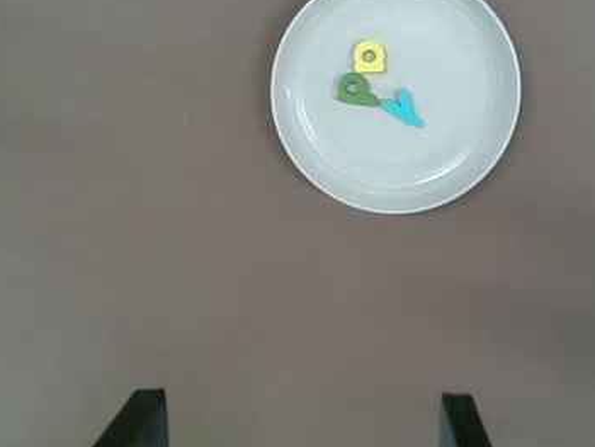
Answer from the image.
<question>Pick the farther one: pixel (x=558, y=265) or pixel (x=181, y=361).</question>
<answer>pixel (x=181, y=361)</answer>
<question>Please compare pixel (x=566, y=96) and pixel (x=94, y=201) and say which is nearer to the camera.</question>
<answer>pixel (x=566, y=96)</answer>
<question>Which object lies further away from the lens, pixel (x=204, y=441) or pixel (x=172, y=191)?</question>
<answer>pixel (x=204, y=441)</answer>
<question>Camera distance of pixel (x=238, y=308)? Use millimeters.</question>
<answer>about 630 mm</answer>
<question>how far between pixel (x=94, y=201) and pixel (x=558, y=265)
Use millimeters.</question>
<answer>about 421 mm</answer>
